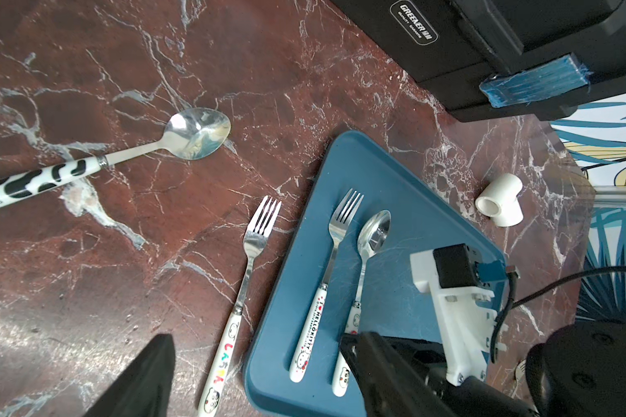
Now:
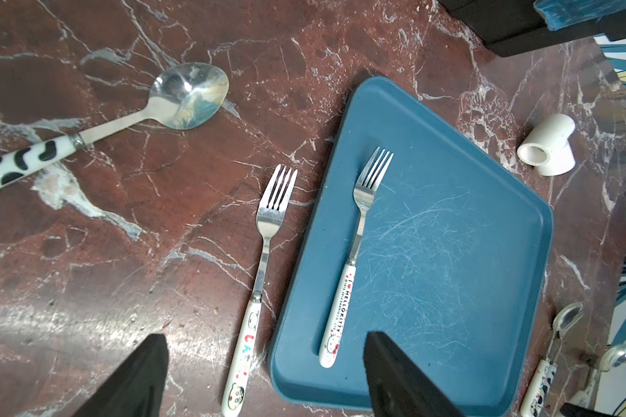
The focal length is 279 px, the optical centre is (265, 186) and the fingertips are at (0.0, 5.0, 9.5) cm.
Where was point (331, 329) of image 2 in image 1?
[302, 346]
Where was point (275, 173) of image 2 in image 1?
[263, 202]
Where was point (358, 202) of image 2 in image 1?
[332, 234]
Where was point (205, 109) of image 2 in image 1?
[210, 145]
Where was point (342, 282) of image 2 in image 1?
[314, 304]
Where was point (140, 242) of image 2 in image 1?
[143, 251]
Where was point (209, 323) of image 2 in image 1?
[194, 330]
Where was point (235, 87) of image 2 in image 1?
[235, 129]
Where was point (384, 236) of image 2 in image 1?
[354, 266]
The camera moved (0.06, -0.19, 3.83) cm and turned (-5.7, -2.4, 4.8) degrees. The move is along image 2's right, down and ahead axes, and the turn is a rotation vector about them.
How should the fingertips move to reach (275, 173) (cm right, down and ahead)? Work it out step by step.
Same point in image 1: (263, 202)
Lens distortion: small
With the camera's turn undone = (263, 202) rotated by (5.7, 2.4, -4.8) degrees = (275, 174)
Shift in y = 174 - 173 = 1 px, too small to triangulate
Estimated depth ≈ 21.1 cm
Right of the camera = (x - centre x) * depth / focal length = (275 - 265) * 21.1 / 279 = 0.8 cm
Down from the camera = (y - centre y) * depth / focal length = (173 - 186) * 21.1 / 279 = -1.0 cm
Offset = (right, down, depth) - fingertips = (0.8, -1.0, 21.1) - (0.0, 5.0, 9.5) = (0.8, -6.0, 11.6) cm
Would closing now pinch that exact spot? no
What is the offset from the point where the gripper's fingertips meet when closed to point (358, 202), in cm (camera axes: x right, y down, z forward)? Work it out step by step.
Same point in image 1: (332, 234)
Lens distortion: small
With the camera's turn undone = (332, 234) rotated by (5.7, 2.4, -4.8) degrees = (346, 200)
Shift in x = 346 - 358 = -12 px
Pixels from centre = 346 - 265 = 81 px
Depth = (focal length * move right - pixels from centre * move ahead) / shift = (279 * 0.06 - 81 * 3.83) / (-12) = (16.74 - 310.23) / (-12) = -293.49 / (-12) = 24.5 cm
Right of the camera = (x - centre x) * depth / focal length = (358 - 265) * 24.5 / 279 = 8.2 cm
Down from the camera = (y - centre y) * depth / focal length = (202 - 186) * 24.5 / 279 = 1.4 cm
Offset = (right, down, depth) - fingertips = (8.2, 1.4, 24.5) - (0.0, 5.0, 9.5) = (8.2, -3.6, 15.0) cm
Would closing now pinch that exact spot? no
